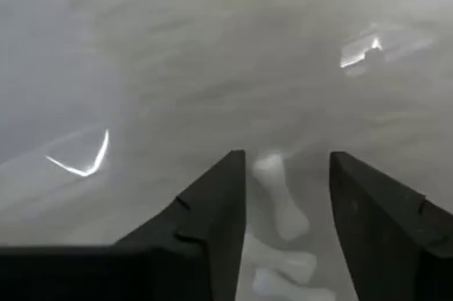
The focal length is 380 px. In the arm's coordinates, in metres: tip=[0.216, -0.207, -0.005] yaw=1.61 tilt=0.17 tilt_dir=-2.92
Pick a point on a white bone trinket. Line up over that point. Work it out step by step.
White bone trinket: at (274, 202)
Where the gripper would land: (289, 166)
Gap right in the picture ≈ -0.003 m
Gap up in the picture ≈ -0.011 m
Picture right, in the arm's axes = (cos(yaw), sin(yaw)) = (cos(1.61), sin(1.61)) = (-0.039, 0.999)
Picture up, in the arm's axes = (-sin(yaw), cos(yaw)) = (-0.999, -0.039)
Move = gap right × picture right + gap up × picture up = -0.003 × (-0.039, 0.999) + (-0.011) × (-0.999, -0.039) = (0.011, -0.003) m
Goal = tip + move = (0.216, -0.207) + (0.011, -0.003) = (0.227, -0.210) m
Length of the move = √(0.011² + (-0.003)²) = 0.011 m
Lined up before the move (within 0.02 m)? 0.011 < 0.02, so yes
